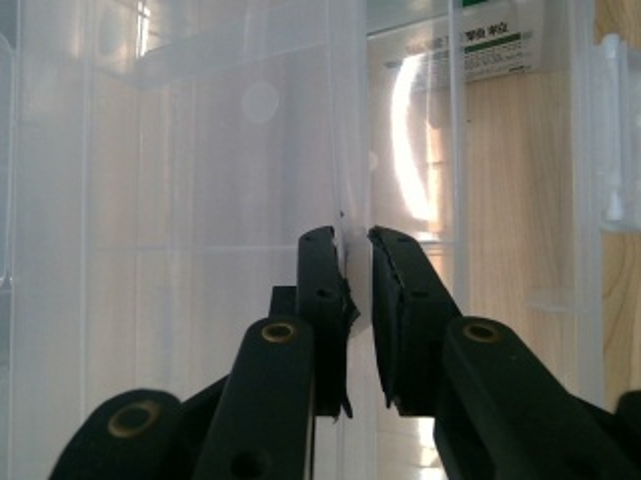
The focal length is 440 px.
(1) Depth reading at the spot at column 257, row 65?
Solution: 202 millimetres.
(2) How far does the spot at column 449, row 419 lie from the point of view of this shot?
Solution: 73 millimetres.
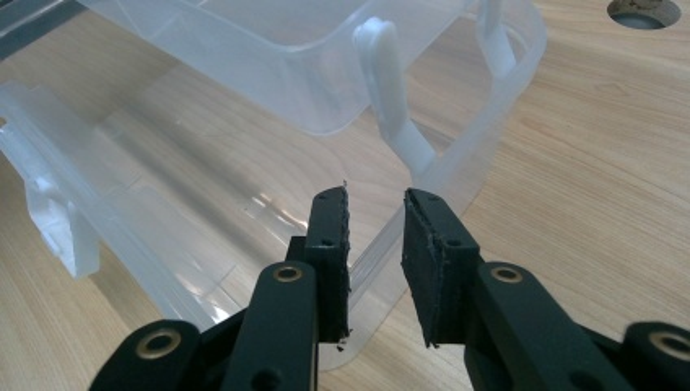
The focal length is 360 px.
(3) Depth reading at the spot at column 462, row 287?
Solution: 75 millimetres.
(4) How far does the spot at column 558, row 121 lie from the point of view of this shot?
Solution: 244 millimetres.
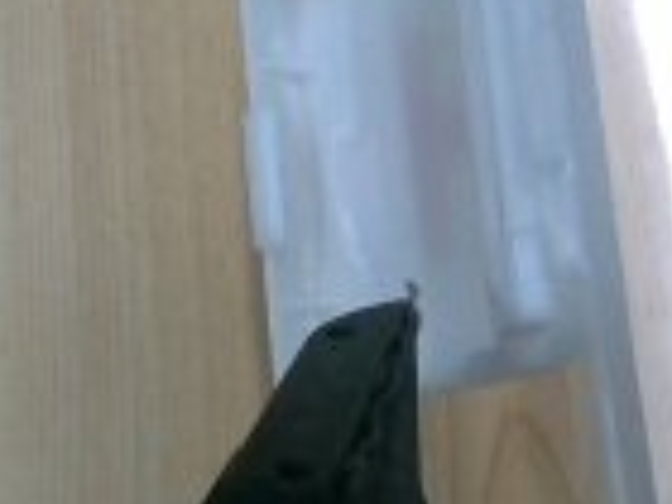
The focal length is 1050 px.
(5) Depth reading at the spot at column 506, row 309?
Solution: 104 millimetres.
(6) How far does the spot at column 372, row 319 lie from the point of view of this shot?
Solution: 101 millimetres.
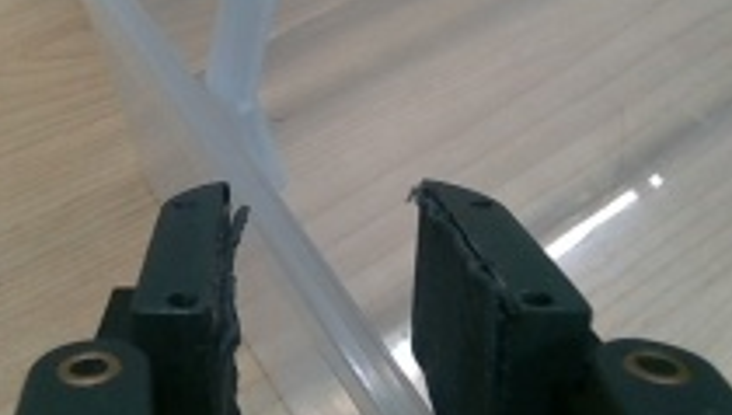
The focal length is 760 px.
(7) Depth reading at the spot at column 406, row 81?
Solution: 250 millimetres.
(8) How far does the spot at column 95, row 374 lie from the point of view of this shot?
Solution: 69 millimetres.
